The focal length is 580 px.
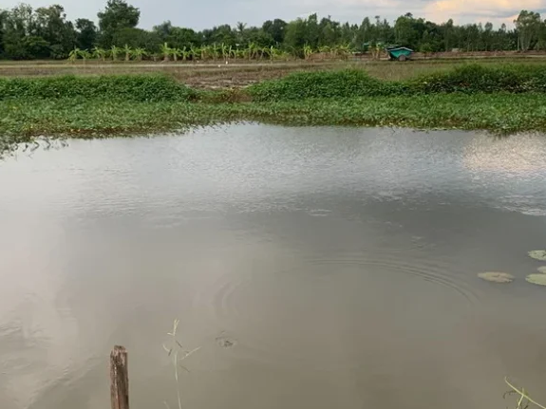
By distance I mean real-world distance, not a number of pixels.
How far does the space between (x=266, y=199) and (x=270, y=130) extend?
6596mm

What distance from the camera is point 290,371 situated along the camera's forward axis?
13.3 feet

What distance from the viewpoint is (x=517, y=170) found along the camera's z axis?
992 centimetres

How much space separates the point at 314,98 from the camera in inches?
807

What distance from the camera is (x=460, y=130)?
14.1m

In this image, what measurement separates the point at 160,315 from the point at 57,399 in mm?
1289

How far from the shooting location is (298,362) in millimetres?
4172

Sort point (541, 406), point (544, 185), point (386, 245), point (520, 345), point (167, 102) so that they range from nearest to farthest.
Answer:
point (541, 406)
point (520, 345)
point (386, 245)
point (544, 185)
point (167, 102)

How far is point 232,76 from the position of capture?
25712mm

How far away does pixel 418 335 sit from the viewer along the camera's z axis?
14.9 feet

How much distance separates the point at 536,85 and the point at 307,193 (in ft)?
50.5

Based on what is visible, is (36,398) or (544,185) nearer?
(36,398)

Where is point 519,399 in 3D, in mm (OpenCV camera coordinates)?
(1606, 1267, 3725)

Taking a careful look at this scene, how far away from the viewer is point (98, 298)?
5217mm

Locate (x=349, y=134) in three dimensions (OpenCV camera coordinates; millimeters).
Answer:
(1794, -1617, 13824)

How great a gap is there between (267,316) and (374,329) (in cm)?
89

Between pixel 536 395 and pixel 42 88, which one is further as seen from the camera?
pixel 42 88

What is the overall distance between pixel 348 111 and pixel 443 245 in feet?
35.6

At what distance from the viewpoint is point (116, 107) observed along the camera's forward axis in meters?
18.3

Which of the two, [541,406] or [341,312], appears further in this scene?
[341,312]

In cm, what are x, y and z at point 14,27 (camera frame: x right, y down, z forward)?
(-2073, -1408, 4810)

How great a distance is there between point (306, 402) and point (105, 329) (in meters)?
1.85

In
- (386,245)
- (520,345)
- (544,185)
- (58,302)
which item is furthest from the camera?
(544,185)
